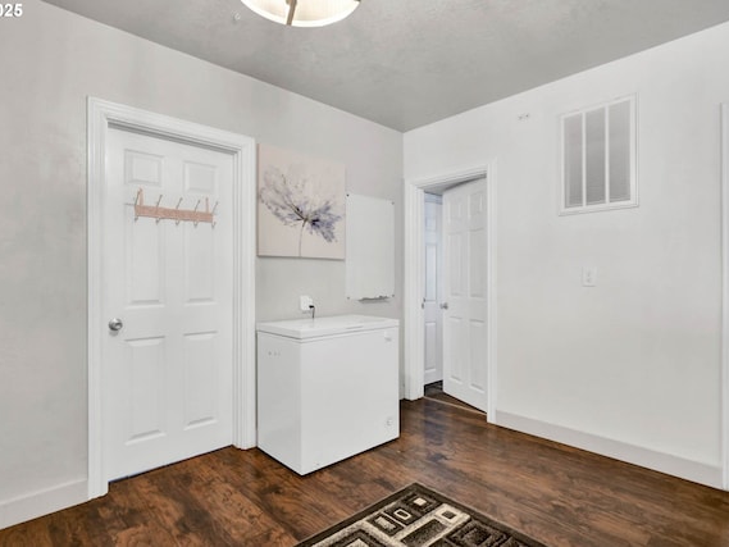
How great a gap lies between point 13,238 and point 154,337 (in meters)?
0.85

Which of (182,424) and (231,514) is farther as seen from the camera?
(182,424)

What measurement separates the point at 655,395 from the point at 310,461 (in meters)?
2.08

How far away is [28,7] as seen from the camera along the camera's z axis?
195 centimetres

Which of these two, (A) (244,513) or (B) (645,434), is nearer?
(A) (244,513)

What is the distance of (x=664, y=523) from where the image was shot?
1795 millimetres

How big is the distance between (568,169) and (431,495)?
224 cm

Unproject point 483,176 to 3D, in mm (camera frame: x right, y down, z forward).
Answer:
(986, -805, 3243)

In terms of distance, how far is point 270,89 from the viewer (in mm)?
2841

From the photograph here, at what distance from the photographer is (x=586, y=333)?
260 cm

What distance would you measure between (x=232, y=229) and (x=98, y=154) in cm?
85

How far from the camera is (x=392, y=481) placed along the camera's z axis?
7.31ft

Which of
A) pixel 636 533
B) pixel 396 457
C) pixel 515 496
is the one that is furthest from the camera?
pixel 396 457

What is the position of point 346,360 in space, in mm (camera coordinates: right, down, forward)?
(-111, 549, 2502)

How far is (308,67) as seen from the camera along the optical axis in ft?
8.46

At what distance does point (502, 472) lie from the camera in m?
2.31

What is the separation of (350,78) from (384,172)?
40.2 inches

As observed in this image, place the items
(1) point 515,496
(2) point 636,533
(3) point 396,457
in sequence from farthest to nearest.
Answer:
(3) point 396,457 > (1) point 515,496 > (2) point 636,533

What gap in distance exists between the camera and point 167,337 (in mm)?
2481

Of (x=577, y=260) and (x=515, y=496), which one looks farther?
(x=577, y=260)

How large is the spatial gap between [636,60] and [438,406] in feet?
9.56

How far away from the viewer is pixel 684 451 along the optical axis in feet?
7.23

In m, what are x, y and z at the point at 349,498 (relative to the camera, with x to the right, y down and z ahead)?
(-0.08, 1.17, 2.05)
